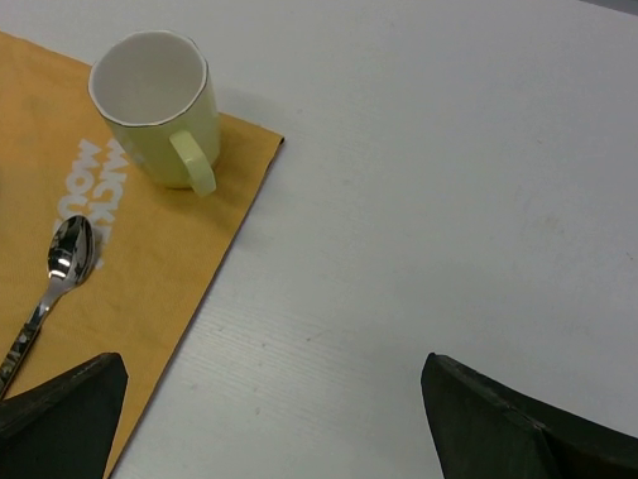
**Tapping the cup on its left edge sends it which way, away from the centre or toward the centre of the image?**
Toward the centre.

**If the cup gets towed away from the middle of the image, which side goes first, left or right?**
Left.

